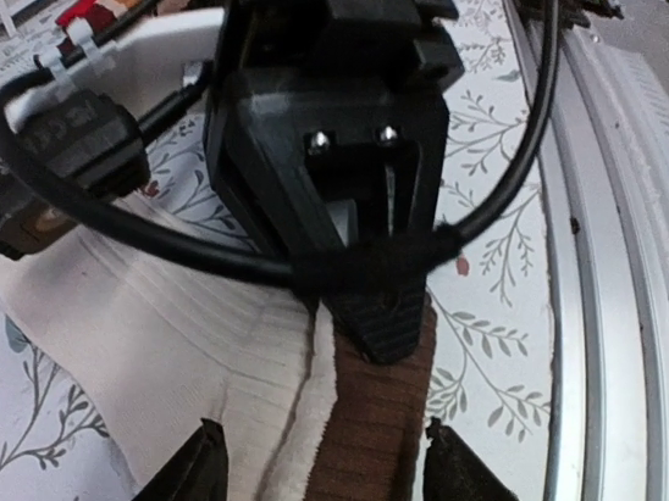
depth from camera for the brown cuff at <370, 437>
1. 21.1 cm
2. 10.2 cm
2
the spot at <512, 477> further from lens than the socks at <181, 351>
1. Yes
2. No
2
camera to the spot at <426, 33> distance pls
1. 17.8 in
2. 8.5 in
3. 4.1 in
3
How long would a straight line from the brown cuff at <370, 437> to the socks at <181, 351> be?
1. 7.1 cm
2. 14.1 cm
1
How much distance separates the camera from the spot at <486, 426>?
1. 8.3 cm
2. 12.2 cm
2
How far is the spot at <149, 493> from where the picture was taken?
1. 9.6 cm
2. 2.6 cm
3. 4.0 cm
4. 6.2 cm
4
